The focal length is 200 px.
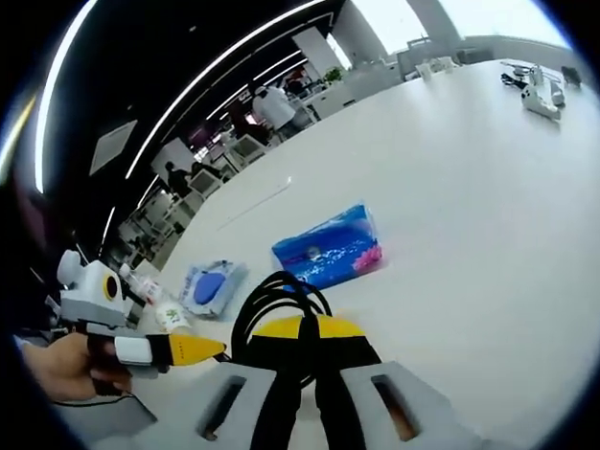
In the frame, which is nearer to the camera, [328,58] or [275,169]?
[275,169]

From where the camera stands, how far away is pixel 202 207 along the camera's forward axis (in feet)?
3.74

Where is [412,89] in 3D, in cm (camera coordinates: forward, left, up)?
(58.3, -44.6, 55.0)

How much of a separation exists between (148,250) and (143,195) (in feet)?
5.11

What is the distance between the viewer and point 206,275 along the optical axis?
409 millimetres

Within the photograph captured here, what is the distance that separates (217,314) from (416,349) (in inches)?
11.01

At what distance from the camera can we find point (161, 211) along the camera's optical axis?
4.73 metres

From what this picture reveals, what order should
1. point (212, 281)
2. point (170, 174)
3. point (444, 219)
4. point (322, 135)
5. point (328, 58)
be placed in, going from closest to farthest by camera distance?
1. point (444, 219)
2. point (212, 281)
3. point (322, 135)
4. point (170, 174)
5. point (328, 58)

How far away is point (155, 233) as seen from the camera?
4602 mm

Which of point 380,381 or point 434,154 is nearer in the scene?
point 380,381

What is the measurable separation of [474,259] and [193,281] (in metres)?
0.52

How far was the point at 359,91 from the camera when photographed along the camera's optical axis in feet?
5.05

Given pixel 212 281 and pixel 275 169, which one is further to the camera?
pixel 275 169

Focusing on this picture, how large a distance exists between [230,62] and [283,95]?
3.14m

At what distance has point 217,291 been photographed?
0.34 meters

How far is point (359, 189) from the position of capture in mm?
320

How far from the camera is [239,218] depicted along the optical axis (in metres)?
0.56

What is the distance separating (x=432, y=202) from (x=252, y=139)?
267.2 centimetres

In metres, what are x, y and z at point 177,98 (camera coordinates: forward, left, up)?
(3.075, 2.620, 2.694)

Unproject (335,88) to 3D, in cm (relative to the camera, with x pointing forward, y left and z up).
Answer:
(252.1, -52.4, 207.3)

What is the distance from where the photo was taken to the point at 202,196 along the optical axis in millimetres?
3026

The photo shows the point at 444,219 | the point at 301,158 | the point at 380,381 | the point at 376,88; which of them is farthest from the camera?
the point at 376,88

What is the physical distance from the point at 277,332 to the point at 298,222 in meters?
0.28
